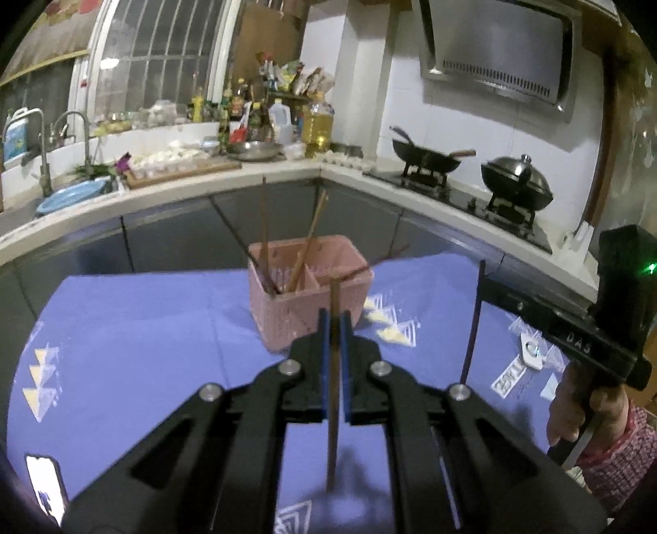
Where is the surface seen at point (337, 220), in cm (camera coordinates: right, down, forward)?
(1.7, -15.8, 100.4)

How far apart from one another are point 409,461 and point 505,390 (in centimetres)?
41.8

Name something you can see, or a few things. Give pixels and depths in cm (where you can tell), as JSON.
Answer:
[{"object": "kitchen counter", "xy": [205, 181], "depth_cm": 62.7}, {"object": "packet", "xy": [530, 353], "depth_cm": 37.4}, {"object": "purple cloth", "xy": [136, 329], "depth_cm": 29.1}, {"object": "phone", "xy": [45, 485]}, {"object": "pink slotted utensil basket", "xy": [312, 288]}, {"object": "brown chopstick", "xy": [334, 411]}]

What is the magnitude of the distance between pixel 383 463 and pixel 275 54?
1.694 m

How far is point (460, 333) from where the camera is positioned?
0.427 meters

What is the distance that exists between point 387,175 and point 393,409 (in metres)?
1.016

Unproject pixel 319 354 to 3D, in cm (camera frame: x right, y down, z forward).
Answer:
(-0.5, 3.5, 8.9)

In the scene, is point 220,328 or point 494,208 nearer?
point 220,328

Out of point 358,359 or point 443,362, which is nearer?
point 358,359

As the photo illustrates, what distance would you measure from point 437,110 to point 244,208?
1045 millimetres

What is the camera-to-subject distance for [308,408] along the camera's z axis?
6.6cm

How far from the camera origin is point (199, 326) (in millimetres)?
335

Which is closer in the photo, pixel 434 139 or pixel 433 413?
pixel 433 413

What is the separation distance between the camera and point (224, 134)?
102.1 cm

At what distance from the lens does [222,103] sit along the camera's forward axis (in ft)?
3.321

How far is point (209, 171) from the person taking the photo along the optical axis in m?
0.690

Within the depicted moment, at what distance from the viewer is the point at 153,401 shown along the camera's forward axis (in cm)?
21.3

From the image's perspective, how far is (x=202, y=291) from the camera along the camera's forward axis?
1.332 ft
